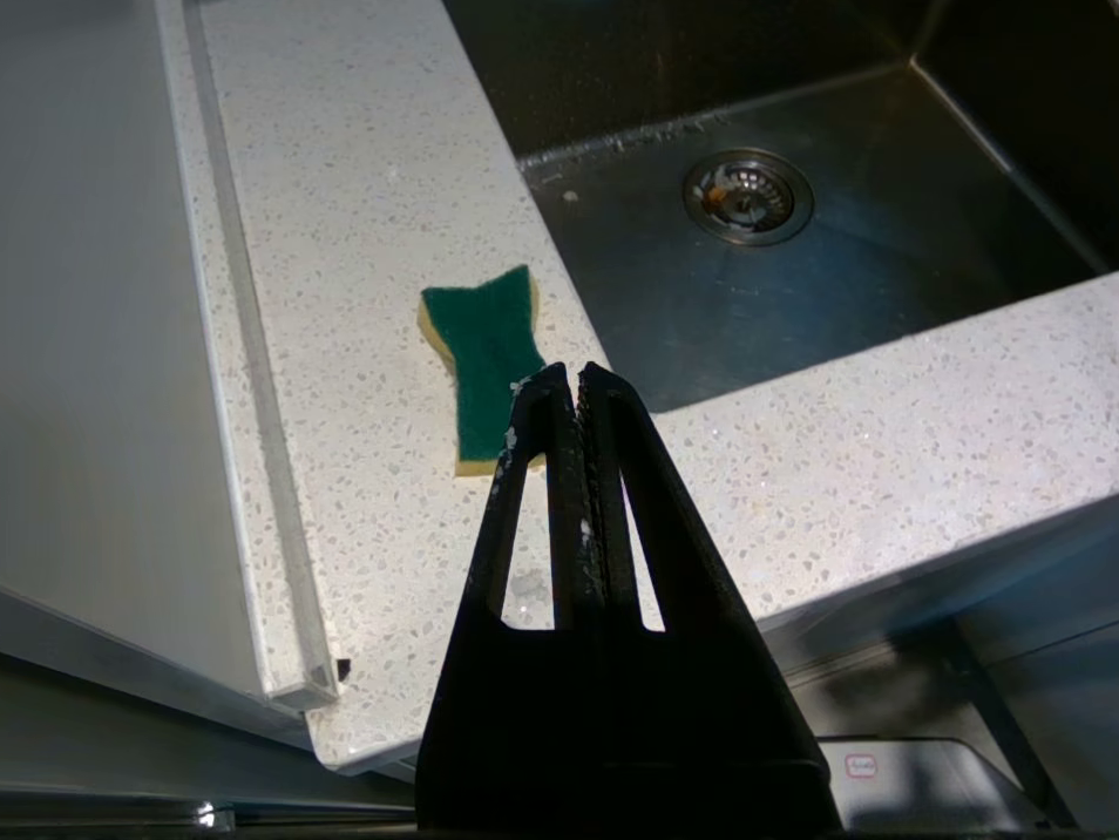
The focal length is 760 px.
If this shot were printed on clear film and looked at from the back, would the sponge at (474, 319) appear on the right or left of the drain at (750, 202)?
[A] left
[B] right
B
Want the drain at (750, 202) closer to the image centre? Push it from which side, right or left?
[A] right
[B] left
A
